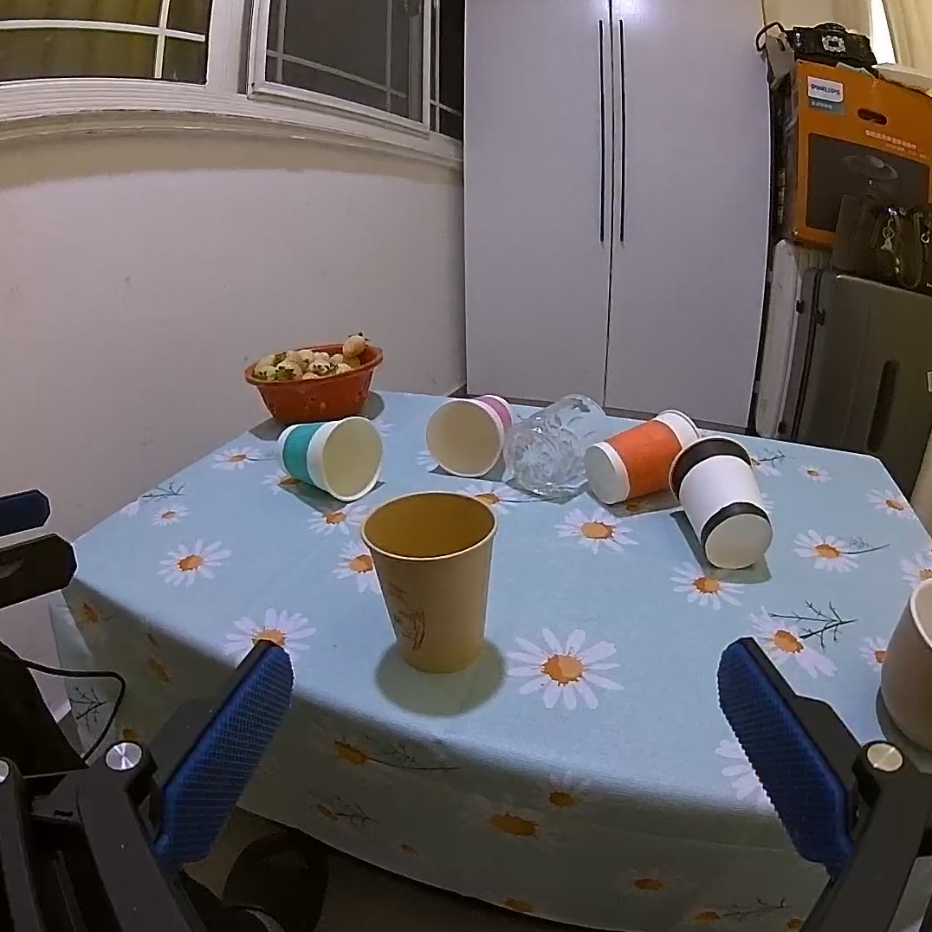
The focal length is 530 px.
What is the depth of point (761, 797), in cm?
20.8
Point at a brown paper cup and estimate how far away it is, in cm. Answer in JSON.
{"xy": [432, 581], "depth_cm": 25.6}
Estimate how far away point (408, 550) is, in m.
0.30
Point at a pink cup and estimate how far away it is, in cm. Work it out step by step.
Pixel: (467, 434)
Endpoints: (425, 436), (507, 436)
Size in the image = 507 - 425 = 82 px
True size ≈ 8.1 cm
Depth = focal length × true size / size in the image = 530 × 8.1 / 82 = 52.4 cm
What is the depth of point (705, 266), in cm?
148.5
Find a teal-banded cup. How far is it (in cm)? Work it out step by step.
Pixel: (333, 456)
Endpoints: (327, 422), (337, 501)
Size in the image = √((337 - 327)² + (501 - 422)²) = 80 px
True size ≈ 7.1 cm
Depth = focal length × true size / size in the image = 530 × 7.1 / 80 = 47.0 cm
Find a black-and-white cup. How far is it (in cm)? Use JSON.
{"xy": [722, 501], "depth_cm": 36.4}
